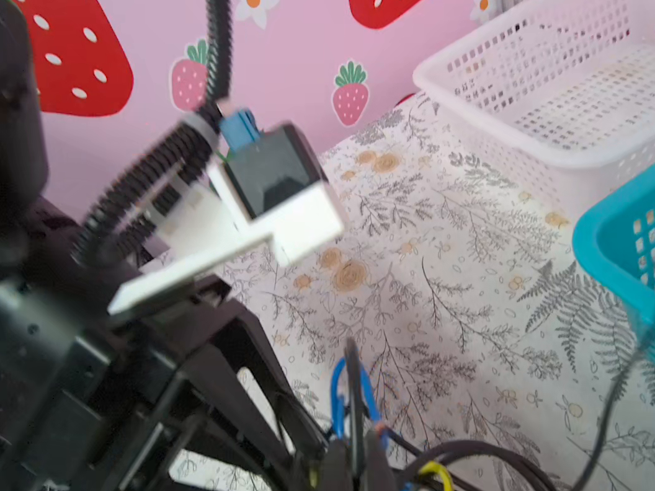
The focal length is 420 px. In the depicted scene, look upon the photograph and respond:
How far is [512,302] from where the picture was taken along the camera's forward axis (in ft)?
1.114

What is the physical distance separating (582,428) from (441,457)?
93 mm

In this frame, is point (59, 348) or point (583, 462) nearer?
point (59, 348)

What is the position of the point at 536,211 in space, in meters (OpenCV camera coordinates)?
(0.206, -0.032, 0.392)

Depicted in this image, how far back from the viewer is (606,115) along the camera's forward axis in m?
0.429

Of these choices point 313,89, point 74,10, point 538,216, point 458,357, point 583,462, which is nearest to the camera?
point 583,462

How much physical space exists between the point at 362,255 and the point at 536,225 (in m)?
0.176

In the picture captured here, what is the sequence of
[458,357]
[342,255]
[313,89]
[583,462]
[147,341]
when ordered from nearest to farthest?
[147,341], [583,462], [458,357], [342,255], [313,89]

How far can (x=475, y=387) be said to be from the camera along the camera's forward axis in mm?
307

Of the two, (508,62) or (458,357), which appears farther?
(508,62)

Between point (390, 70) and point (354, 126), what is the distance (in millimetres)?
104

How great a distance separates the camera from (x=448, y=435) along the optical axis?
0.960 feet

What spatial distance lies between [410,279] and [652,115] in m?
0.300

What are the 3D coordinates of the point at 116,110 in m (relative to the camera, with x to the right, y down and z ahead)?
(-0.274, -0.168, 0.563)

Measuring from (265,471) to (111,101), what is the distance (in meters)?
0.534

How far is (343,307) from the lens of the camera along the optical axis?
1.347 feet

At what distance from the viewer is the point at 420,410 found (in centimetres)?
31.2

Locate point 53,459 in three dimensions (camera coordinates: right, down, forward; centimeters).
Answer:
(-8.7, 6.4, 14.4)

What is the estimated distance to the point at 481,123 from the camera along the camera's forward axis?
1.123 ft

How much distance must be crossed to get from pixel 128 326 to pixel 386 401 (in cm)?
23.1

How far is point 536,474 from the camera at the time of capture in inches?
10.08

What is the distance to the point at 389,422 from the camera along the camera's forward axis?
1.042 ft

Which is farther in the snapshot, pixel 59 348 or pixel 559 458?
pixel 559 458
